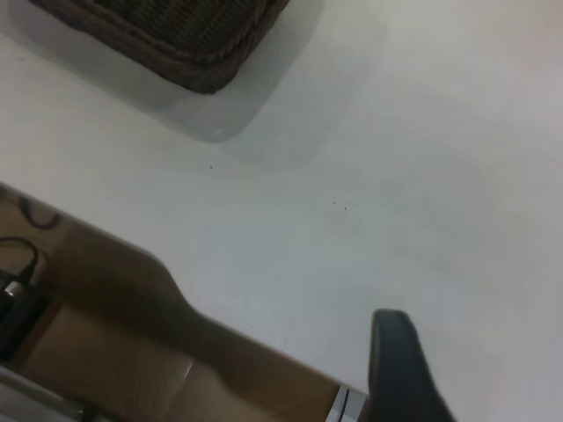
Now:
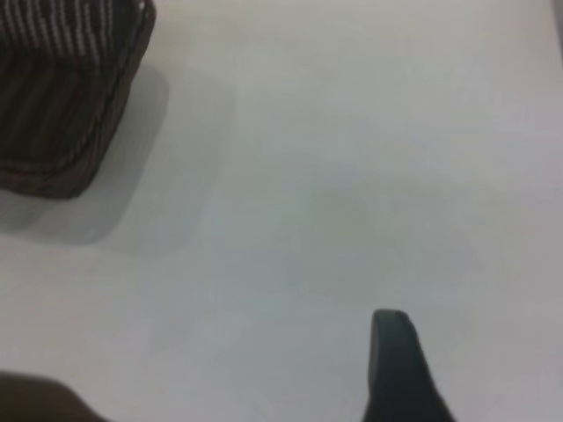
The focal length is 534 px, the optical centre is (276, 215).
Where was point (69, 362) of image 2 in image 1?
[171, 246]
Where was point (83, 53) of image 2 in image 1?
out of view
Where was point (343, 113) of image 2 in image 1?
[499, 75]
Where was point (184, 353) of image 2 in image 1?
[273, 270]
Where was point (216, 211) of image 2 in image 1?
[339, 144]
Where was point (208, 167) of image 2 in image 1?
[343, 97]
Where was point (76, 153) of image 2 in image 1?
[227, 50]
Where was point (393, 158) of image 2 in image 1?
[540, 137]
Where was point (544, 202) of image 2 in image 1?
out of view
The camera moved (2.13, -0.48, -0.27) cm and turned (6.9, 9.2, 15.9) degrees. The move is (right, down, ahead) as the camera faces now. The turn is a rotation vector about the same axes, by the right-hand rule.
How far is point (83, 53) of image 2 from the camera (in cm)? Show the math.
Match in image 1: out of view, so can't triangulate
Depth by eye ~ 49.1 cm
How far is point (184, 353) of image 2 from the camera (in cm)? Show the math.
Match in image 1: (273, 270)
Lens distortion: small
Corrected for the turn = (273, 270) rotated by (-6.9, -9.2, -15.9) degrees = (211, 347)
Shift in x = 211 - 184 = 27 px
Pixels from centre = 211 - 276 = -65 px
Depth = (focal length * move right - pixels from centre * move ahead) / shift = (534 * 2.13 - (-65) * (-0.27)) / 27 = (1137.42 - 17.55) / 27 = 1119.87 / 27 = 41.5 cm
